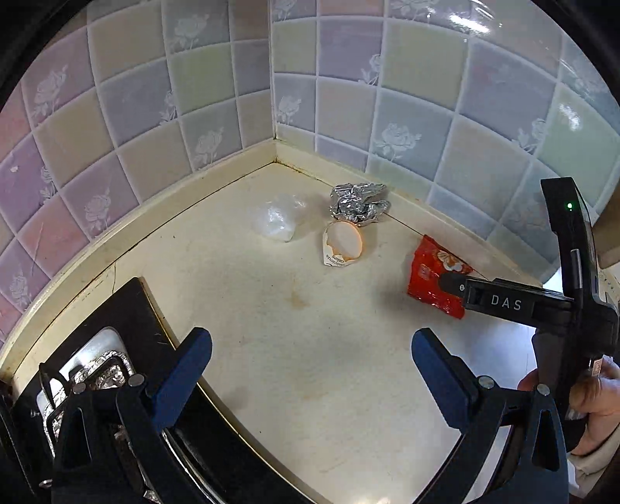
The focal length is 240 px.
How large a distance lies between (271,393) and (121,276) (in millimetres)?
263

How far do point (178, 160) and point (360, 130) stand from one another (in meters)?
0.27

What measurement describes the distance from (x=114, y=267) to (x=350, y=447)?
377mm

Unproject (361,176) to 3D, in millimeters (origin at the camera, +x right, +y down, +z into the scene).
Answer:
(76, -122, 325)

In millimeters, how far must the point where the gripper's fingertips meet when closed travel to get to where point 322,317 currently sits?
108

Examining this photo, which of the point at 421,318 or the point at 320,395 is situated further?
the point at 421,318

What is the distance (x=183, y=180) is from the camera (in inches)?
12.59

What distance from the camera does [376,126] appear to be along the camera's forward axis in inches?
10.47

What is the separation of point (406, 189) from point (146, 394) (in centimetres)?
33.3

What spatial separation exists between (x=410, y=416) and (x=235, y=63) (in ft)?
1.60

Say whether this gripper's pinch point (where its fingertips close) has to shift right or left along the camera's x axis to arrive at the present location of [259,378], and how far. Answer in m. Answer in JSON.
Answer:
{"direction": "left", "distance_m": 0.044}

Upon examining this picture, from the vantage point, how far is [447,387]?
0.230 feet

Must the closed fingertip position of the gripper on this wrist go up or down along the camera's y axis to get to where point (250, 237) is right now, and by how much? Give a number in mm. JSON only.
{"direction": "up", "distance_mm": 65}

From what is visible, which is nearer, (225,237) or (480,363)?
(480,363)

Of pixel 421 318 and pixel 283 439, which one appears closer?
pixel 283 439

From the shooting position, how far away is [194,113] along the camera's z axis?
0.875 ft

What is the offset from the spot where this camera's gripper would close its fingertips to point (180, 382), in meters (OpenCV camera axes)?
(-0.049, 0.012, -0.057)

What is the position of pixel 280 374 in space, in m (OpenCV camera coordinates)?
(-0.026, 0.103, 0.199)

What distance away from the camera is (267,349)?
0.21 m

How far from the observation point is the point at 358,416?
17.4cm

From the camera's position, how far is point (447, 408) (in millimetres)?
66

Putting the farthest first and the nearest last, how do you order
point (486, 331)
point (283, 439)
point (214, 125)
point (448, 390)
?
point (214, 125) → point (486, 331) → point (283, 439) → point (448, 390)

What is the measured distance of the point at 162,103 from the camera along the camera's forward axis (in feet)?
0.73

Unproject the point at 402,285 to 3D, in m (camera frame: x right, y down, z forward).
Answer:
(0.106, 0.028, 0.259)

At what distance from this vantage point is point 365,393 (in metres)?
0.19

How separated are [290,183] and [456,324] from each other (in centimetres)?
31.7

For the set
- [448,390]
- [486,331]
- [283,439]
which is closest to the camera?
[448,390]
